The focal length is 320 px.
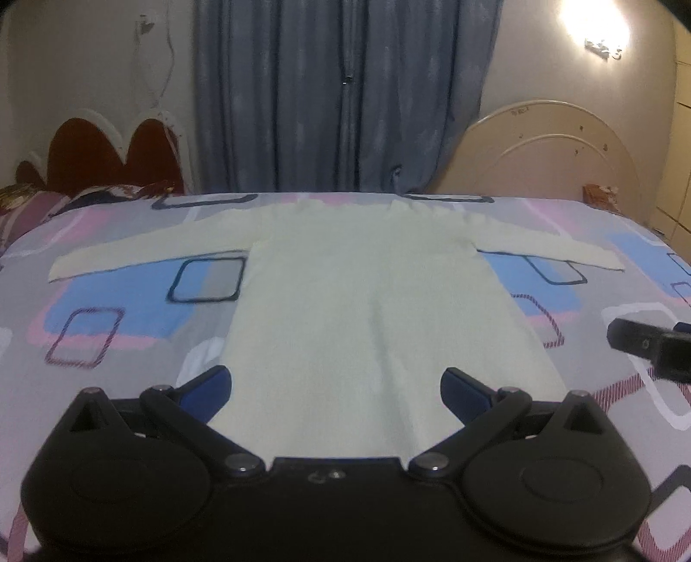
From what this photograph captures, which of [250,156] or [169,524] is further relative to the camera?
[250,156]

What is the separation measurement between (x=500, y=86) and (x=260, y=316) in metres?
1.644

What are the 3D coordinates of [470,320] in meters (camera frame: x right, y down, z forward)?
(0.157, 0.031, 0.361)

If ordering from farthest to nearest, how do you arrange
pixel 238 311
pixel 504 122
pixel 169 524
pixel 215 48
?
pixel 504 122 > pixel 215 48 > pixel 238 311 > pixel 169 524

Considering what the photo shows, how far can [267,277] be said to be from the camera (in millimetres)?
420

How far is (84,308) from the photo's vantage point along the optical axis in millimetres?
349

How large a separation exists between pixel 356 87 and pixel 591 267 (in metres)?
1.197

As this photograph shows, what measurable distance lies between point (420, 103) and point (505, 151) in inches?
21.21

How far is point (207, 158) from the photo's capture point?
1.304 meters

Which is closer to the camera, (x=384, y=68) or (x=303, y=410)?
(x=303, y=410)

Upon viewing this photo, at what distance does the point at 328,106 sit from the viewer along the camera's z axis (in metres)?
1.266

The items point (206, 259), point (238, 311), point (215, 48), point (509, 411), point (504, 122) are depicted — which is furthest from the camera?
point (504, 122)

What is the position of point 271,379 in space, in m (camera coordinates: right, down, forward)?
(-0.061, 0.078, 0.290)

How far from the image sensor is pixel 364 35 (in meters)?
1.052

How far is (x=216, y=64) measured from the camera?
1.035 m

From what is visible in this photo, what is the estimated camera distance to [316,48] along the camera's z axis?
108.1 cm

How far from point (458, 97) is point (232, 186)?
1.121 m

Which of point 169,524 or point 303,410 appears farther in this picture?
point 303,410

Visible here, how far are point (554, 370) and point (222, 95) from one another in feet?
4.750

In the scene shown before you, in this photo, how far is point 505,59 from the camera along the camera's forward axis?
112.4cm

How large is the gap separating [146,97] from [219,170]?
543 mm

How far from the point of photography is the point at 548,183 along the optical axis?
1488mm

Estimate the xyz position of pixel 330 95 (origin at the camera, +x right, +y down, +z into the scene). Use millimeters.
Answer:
(-32, -883, 1236)
